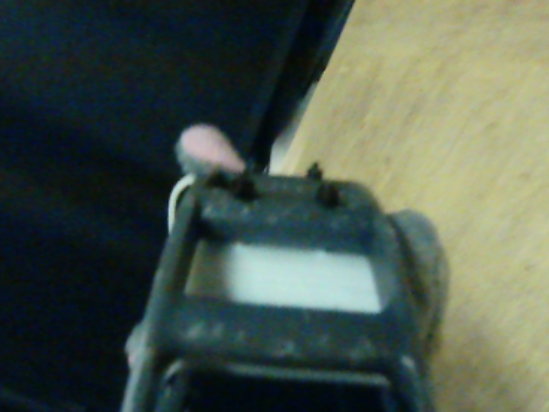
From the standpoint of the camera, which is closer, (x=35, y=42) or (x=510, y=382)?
(x=510, y=382)

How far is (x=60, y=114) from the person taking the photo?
0.482m

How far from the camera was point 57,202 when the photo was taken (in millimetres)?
503

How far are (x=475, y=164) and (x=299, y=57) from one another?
1.143 feet

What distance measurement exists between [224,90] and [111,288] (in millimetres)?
272

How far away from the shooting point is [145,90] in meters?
0.500

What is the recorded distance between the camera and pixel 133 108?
501 millimetres

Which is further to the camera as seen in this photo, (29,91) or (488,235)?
(29,91)

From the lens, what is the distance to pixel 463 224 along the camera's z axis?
0.226 metres

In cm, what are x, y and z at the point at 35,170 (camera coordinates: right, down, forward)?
(-26.5, -3.6, 48.9)

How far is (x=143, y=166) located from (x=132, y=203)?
1.82 inches

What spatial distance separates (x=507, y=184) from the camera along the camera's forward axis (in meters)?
0.209

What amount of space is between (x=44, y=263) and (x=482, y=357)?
0.480 meters

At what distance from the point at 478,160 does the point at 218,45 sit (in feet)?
1.178

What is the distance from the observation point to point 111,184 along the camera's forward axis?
514 mm

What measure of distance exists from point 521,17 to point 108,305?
0.505 m

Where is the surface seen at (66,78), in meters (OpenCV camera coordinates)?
(-0.224, -0.132, 0.475)

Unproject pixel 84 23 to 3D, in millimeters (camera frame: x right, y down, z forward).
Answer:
(-201, -187, 467)

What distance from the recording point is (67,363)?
54.9cm

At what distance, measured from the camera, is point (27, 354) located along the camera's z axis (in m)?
0.533
